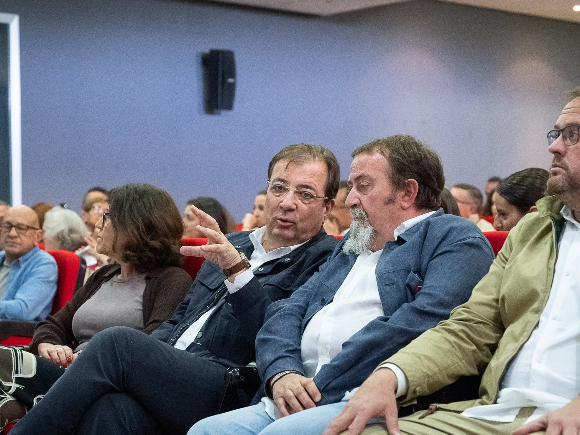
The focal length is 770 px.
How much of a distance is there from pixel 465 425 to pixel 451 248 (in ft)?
1.47

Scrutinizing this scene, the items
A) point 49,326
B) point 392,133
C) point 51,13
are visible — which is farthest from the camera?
point 392,133

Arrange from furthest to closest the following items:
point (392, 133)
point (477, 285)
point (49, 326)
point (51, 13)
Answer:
point (392, 133) > point (51, 13) > point (49, 326) > point (477, 285)

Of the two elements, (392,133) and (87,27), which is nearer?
(87,27)

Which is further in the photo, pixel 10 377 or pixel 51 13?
pixel 51 13

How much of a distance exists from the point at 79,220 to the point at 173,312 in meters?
2.40

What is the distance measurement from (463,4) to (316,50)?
77.1 inches

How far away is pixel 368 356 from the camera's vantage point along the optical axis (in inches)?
68.8

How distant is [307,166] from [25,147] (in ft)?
16.4

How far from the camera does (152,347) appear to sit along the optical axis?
191 cm

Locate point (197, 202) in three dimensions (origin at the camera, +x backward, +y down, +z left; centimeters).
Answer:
(-476, -9, 57)

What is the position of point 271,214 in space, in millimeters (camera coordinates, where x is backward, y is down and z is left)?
(-2393, -8, 56)

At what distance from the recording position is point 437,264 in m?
1.84

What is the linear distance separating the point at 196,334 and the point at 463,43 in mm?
7463

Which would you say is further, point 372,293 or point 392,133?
point 392,133

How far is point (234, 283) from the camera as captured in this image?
206cm

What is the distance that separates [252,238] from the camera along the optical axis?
8.26ft

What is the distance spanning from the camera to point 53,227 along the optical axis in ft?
15.1

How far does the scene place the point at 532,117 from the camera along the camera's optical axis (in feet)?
31.2

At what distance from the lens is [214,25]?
25.0ft

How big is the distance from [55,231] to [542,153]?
6857 mm

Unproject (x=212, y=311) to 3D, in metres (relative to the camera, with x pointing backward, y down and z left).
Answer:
(-2.22, 0.27, 0.22)

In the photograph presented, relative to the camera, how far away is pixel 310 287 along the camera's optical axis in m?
2.11
